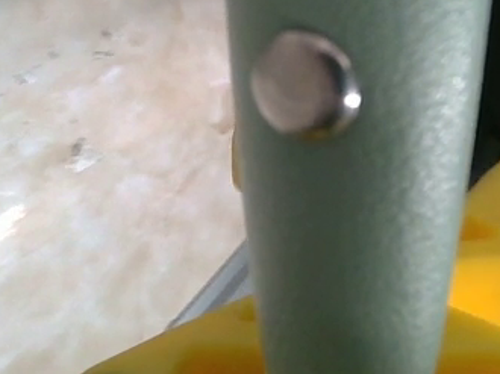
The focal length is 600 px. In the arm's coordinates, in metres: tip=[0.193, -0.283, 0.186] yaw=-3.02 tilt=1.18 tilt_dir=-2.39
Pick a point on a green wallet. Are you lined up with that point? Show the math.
Green wallet: at (359, 187)
Going straight down, the gripper lands: left of the image
Gap right in the image ≈ -0.046 m (as if seen from straight overhead; perspective puts the point's pixel right of the landing spot)
Gap up in the image ≈ 0.021 m
Image right, in the arm's axes = (cos(yaw), sin(yaw)) = (cos(-3.02), sin(-3.02)) = (-0.993, -0.121)
Image up, in the arm's axes = (-sin(yaw), cos(yaw)) = (0.121, -0.993)
Move = gap right * image right + gap up * image up = -0.046 * (-0.993, -0.121) + 0.021 * (0.121, -0.993) = (0.048, -0.015) m
New position = tip + move = (0.193, -0.283) + (0.048, -0.015) = (0.241, -0.298) m
Length of the move = sqrt(0.048^2 + (-0.015)^2) = 0.050 m
Lined up (within 0.02 m)? 0.050 >= 0.02, so no
